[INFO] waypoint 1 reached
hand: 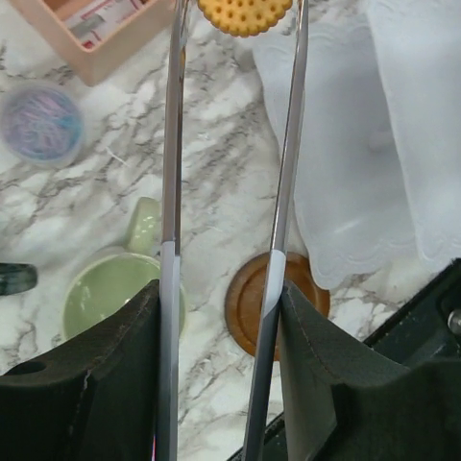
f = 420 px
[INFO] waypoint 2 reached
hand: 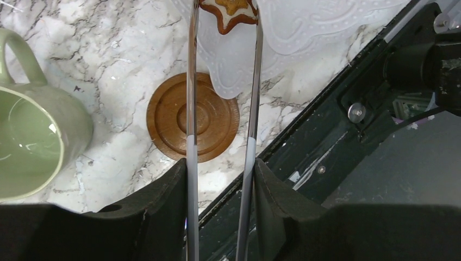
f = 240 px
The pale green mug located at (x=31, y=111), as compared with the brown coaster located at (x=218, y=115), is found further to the left in the image.
